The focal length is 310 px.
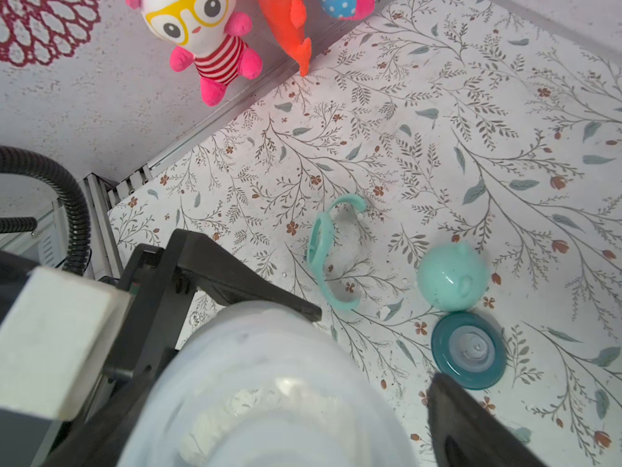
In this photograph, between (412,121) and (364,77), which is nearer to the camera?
(412,121)

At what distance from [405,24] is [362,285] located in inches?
16.78

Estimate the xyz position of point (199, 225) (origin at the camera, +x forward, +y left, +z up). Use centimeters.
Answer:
(46.6, 17.1, 1.2)

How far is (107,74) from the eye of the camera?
0.46 m

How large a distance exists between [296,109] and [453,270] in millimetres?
336

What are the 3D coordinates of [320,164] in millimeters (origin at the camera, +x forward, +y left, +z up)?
(459, -13, 97)

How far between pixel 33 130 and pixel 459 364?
0.65m

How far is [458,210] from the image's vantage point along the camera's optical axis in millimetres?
392

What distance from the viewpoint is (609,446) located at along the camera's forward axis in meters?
0.29

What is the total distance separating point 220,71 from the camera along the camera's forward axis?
1.492 feet

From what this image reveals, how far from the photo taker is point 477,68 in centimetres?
46.1

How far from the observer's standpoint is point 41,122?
0.45 metres

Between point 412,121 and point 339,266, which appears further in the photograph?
point 412,121

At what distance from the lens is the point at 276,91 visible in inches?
20.91

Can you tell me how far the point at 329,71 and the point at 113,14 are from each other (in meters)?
0.33

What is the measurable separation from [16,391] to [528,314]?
0.40m

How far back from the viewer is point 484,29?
0.48 meters

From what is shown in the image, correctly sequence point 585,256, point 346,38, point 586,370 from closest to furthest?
point 586,370
point 585,256
point 346,38

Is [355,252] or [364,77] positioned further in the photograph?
[364,77]

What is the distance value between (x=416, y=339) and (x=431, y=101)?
0.31 metres

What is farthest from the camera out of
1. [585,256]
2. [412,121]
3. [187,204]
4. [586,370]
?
[187,204]

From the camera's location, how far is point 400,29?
523mm

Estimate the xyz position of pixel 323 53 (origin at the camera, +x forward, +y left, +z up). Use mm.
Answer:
(541, -21, 300)
